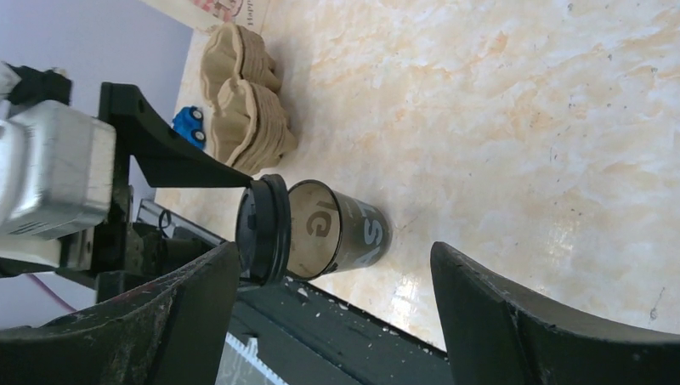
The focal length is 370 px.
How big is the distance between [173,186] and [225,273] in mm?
173

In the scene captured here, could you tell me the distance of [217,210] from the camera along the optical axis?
61.0 centimetres

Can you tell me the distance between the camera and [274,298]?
47.8cm

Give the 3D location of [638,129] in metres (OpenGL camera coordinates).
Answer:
(0.208, 0.044, -0.251)

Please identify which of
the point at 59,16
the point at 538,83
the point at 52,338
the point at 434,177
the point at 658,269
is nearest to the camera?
the point at 52,338

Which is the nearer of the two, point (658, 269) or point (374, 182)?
point (658, 269)

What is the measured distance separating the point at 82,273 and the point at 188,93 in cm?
65.3

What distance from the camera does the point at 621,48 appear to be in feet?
0.869

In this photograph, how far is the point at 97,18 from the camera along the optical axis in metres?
0.717

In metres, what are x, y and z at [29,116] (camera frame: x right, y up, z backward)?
(-0.104, 0.026, -0.123)

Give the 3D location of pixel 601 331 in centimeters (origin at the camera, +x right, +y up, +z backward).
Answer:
(4.7, -2.5, -6.4)

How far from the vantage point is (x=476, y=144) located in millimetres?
328

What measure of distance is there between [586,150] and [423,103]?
0.507 feet

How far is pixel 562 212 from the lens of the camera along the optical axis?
0.899 ft

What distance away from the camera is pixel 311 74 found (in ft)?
1.639

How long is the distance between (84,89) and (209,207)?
370 mm

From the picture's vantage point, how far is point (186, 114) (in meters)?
0.673

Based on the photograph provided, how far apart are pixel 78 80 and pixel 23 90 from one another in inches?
28.67

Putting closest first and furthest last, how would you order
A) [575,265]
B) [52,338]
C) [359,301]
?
[52,338] < [575,265] < [359,301]

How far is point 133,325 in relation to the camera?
7.2cm

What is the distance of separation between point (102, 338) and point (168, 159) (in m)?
0.197

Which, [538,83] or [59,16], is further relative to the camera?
[59,16]

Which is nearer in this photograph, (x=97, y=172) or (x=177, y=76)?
(x=97, y=172)
